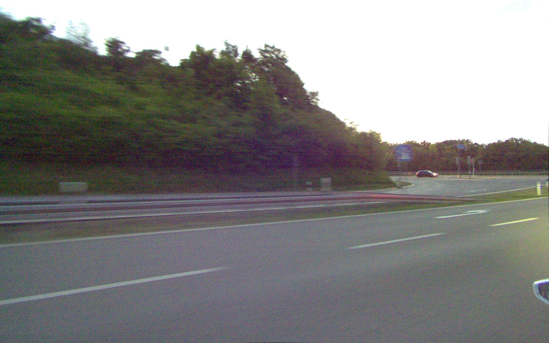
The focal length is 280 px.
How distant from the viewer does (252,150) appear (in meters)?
25.4

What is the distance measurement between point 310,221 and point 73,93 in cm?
2218

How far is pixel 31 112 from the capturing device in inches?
695

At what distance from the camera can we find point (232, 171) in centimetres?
2419

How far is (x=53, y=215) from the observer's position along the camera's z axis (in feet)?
23.3

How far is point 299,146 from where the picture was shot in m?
27.8

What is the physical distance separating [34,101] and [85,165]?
4838 mm

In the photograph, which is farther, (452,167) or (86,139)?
(452,167)

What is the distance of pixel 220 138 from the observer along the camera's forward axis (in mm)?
23971

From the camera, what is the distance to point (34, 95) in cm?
1872

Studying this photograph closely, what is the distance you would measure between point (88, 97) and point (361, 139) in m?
27.7

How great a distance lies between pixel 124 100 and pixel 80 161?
6.21m

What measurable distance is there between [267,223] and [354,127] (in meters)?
33.6

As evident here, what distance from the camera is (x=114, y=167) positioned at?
19892 millimetres

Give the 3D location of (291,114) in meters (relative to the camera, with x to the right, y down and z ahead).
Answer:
(1.67, -6.48, 32.22)

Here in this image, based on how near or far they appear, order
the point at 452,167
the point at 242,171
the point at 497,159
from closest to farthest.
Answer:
1. the point at 242,171
2. the point at 497,159
3. the point at 452,167

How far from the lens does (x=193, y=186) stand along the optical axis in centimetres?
2117

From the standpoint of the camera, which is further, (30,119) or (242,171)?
(242,171)

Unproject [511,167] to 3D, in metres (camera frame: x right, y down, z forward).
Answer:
(56.91, -1.40, 68.23)

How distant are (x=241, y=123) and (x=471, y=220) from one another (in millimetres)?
21989

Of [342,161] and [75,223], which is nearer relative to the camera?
[75,223]

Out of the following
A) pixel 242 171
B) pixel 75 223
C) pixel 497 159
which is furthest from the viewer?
pixel 497 159

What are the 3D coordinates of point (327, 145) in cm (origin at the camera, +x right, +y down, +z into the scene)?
(526, -283, 2899)
